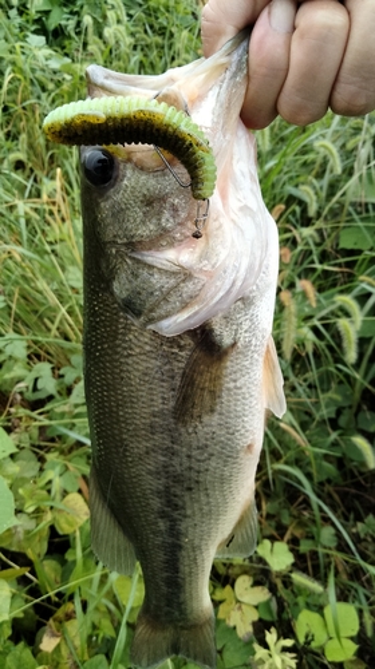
the green plastic worm lure @ (137, 131) distance from viewpoint: 345 millimetres
the fishing hook depth from viewpoint: 417 millimetres
the point at (197, 281) camera distance: 439 millimetres
which nearer the point at (218, 485) vs the point at (176, 177): The point at (176, 177)
direct distance the point at (176, 177)–the fishing hook @ (184, 185): 9 millimetres
distance the green plastic worm lure @ (137, 131) to the point at (232, 505): 247 millimetres
